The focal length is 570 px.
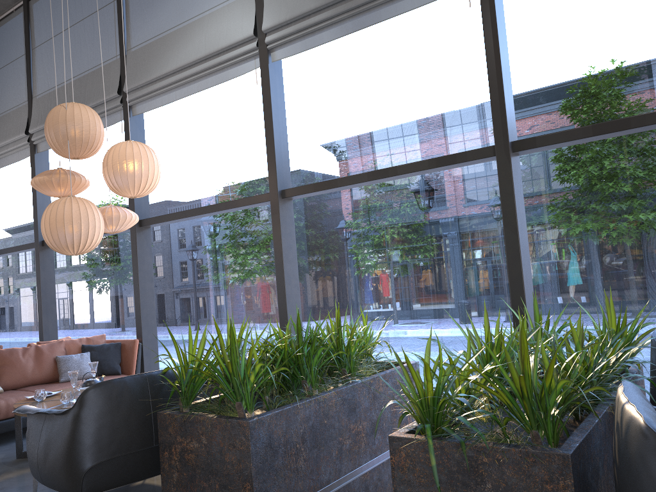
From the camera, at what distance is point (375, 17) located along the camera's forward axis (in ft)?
14.8

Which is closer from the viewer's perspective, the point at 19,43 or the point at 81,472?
the point at 81,472

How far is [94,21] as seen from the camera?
6759mm

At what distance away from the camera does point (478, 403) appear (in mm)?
2510

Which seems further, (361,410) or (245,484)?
(361,410)

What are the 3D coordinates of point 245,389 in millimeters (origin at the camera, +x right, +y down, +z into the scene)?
(-405, 707, 2792)

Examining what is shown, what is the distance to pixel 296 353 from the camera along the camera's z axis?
3.36m

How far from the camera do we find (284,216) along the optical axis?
5.08 m

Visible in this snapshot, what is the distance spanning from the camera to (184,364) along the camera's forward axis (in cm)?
291

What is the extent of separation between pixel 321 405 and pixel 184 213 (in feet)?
10.6

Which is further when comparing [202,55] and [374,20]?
[202,55]

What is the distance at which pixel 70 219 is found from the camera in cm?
438

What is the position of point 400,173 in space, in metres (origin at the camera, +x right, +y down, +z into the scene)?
(0.56, -0.56, 4.39)

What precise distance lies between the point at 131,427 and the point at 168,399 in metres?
0.26

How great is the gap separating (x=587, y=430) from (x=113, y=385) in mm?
2393

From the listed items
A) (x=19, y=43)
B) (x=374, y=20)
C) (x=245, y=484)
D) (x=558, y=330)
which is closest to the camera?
(x=245, y=484)

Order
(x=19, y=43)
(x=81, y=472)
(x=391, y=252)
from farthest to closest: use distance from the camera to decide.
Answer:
(x=391, y=252) > (x=19, y=43) > (x=81, y=472)

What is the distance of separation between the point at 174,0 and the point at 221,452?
4.83 metres

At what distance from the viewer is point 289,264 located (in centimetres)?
507

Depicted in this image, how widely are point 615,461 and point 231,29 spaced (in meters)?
4.83

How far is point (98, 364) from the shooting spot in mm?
5927

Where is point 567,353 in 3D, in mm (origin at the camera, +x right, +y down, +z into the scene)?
(1155, 518, 2742)

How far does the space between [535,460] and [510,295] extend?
1.98 meters
